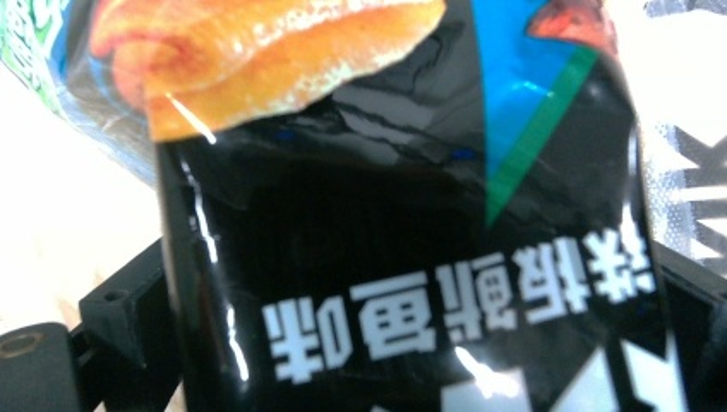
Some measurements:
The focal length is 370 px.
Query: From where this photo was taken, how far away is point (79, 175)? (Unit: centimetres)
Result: roughly 11.9cm
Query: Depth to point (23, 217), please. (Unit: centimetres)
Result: roughly 11.8cm
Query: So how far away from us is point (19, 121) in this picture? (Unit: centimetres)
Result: roughly 11.3cm
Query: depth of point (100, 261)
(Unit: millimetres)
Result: roughly 122mm
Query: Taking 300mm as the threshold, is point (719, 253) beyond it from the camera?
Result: no
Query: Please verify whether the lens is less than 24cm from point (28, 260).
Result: yes
